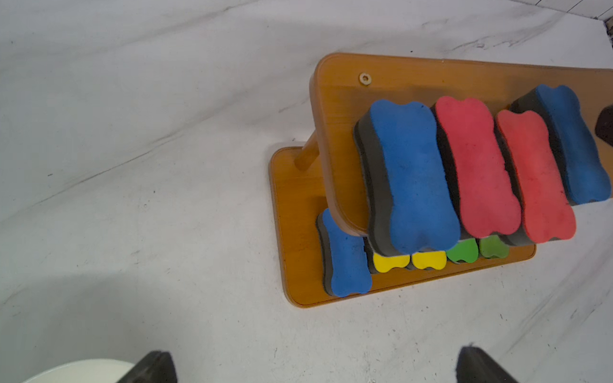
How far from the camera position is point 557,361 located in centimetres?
35.0

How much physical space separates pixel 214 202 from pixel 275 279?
82mm

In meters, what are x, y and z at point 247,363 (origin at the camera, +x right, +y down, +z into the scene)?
(-0.046, 0.127, 0.257)

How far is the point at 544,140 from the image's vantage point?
17.9 centimetres

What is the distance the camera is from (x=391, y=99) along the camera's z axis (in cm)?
18.0

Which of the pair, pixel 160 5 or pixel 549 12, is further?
pixel 549 12

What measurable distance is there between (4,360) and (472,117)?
32.3 cm

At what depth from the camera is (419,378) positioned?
29.8 cm

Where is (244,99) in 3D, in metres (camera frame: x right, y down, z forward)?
(-0.060, -0.085, 0.311)

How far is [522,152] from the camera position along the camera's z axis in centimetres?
17.2

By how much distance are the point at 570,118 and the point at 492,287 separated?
0.214 m

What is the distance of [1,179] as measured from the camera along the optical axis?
0.236m

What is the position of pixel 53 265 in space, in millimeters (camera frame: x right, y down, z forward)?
(-183, 50, 234)

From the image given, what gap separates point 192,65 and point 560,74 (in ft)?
0.992

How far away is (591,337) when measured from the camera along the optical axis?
14.69 inches

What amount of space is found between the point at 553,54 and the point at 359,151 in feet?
1.667

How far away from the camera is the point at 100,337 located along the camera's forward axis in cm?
23.2

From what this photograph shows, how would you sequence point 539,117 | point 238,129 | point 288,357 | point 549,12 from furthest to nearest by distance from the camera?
1. point 549,12
2. point 238,129
3. point 288,357
4. point 539,117

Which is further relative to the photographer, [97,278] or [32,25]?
[32,25]

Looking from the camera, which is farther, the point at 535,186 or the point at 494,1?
the point at 494,1

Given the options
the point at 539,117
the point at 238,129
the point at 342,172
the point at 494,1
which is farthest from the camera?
the point at 494,1

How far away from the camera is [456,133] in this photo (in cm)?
16.3

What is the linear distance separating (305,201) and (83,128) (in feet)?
0.638
